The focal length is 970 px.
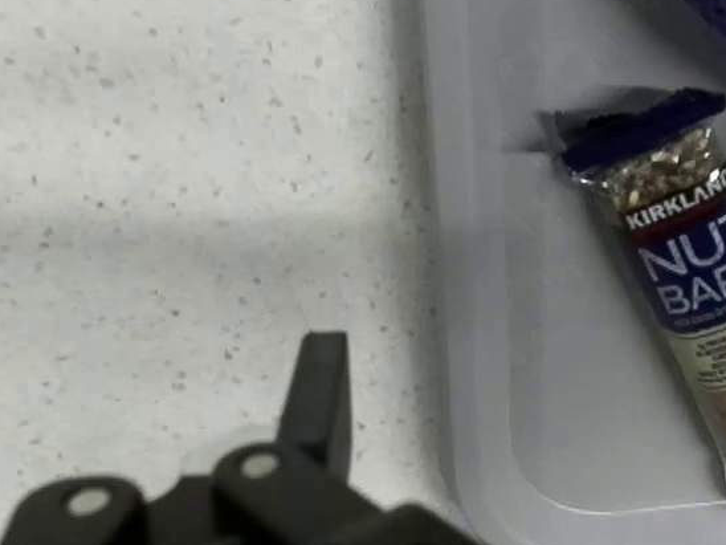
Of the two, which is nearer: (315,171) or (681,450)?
(315,171)

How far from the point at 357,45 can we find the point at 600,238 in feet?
0.299

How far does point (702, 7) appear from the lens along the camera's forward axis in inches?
8.79

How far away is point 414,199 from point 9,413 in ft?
0.473

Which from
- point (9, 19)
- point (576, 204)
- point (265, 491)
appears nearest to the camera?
point (265, 491)

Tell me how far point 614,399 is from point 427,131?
0.383 feet

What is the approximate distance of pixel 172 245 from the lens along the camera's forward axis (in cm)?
28.4

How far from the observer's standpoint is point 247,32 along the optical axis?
0.255m

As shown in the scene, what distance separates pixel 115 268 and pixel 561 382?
141mm

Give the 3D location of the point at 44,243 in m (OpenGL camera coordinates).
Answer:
(-0.091, 0.008, -0.283)

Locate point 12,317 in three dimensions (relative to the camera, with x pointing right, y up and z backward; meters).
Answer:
(-0.103, -0.013, -0.295)

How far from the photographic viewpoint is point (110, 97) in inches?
10.35

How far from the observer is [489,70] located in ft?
0.831

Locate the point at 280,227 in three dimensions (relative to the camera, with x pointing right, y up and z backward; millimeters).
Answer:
(-24, 13, -281)

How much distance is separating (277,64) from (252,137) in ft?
0.072

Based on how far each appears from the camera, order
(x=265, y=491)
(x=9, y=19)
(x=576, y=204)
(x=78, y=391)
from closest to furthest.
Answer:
1. (x=265, y=491)
2. (x=9, y=19)
3. (x=576, y=204)
4. (x=78, y=391)

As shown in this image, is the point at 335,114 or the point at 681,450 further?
the point at 681,450

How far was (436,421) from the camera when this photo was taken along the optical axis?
0.315m

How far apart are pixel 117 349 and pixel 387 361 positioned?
0.270 ft

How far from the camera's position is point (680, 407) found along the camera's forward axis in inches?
12.26

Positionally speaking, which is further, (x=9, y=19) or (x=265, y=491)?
(x=9, y=19)

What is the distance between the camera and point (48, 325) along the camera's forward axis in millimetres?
296

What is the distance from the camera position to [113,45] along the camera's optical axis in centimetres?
25.6
